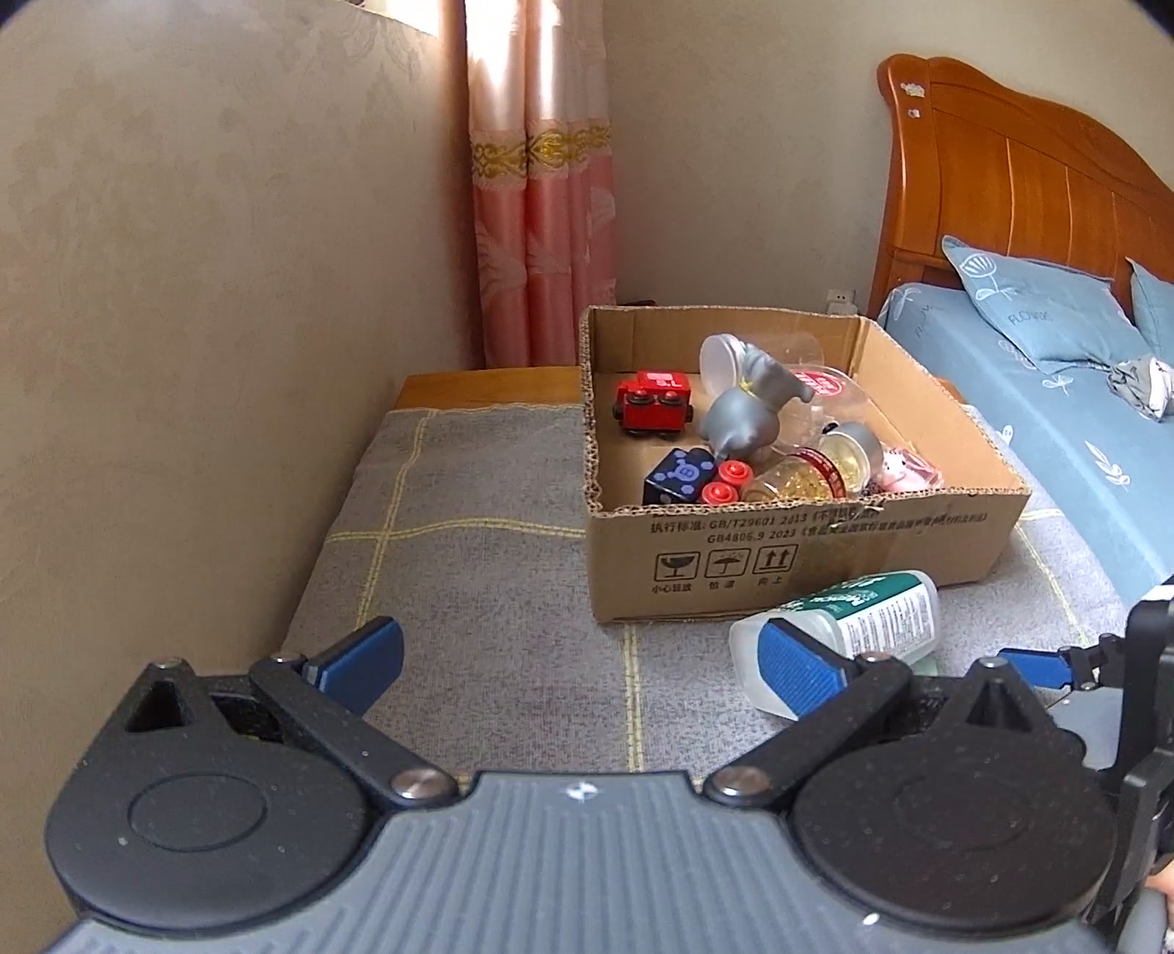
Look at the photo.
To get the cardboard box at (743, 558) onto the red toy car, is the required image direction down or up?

up

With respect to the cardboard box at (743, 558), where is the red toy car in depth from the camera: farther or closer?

farther

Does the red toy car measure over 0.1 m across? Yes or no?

no

